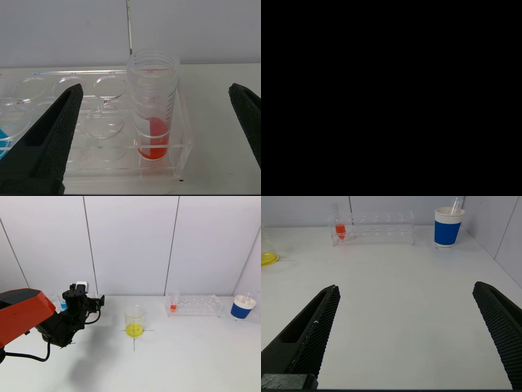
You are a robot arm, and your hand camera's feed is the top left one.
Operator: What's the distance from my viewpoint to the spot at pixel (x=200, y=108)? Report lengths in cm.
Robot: Close to 25.6 centimeters.
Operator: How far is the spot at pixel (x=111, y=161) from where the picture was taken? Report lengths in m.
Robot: The spot at pixel (x=111, y=161) sits about 0.207 meters away.
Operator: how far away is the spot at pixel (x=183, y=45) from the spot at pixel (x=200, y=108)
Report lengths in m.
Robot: ~0.108 meters
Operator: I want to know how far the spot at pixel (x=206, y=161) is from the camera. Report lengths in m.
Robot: 0.204 meters.
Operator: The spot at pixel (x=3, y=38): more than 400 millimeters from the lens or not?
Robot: Nope
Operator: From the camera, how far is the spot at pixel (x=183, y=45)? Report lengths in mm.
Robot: It's about 293 millimeters away.
